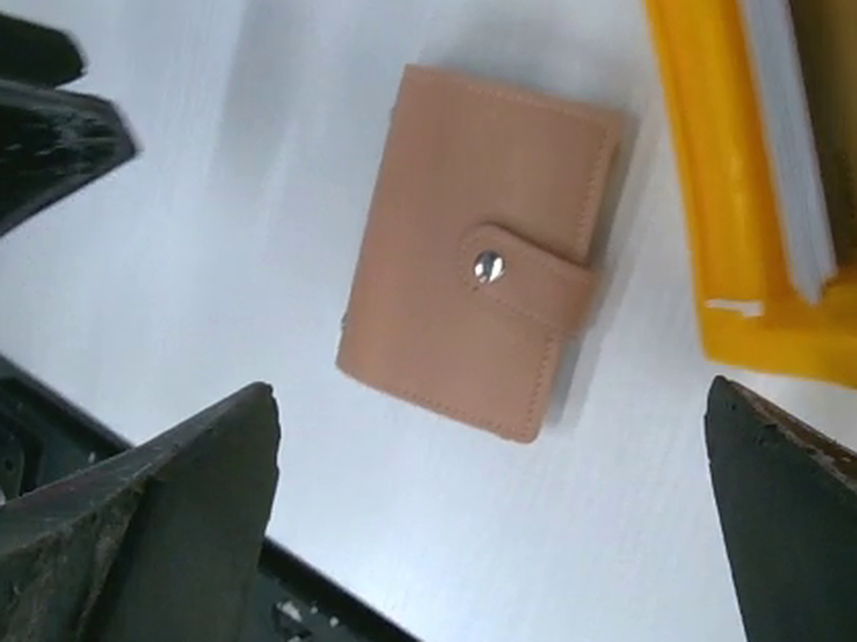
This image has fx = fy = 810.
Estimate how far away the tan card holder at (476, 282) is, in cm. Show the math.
Physical size ≈ 10.4 cm
Opposite edges: (442, 413), (521, 91)
Size in the image = √((521 − 442)² + (413 − 91)²) = 332 px
Distance = focal length × physical size ÷ size in the image = 810 × 10.4 ÷ 332 = 25.4 cm
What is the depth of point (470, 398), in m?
0.255
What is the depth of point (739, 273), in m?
0.187
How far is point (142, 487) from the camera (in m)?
0.093
